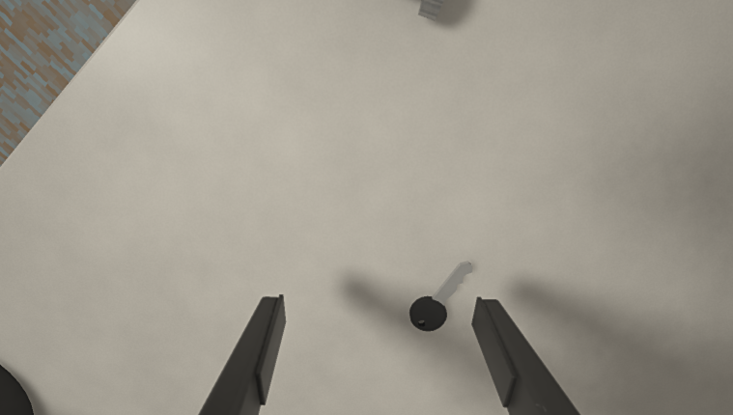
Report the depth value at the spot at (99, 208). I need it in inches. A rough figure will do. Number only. 7
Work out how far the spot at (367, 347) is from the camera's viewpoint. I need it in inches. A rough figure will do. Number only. 8
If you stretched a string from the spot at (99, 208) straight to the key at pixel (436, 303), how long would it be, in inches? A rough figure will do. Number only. 7
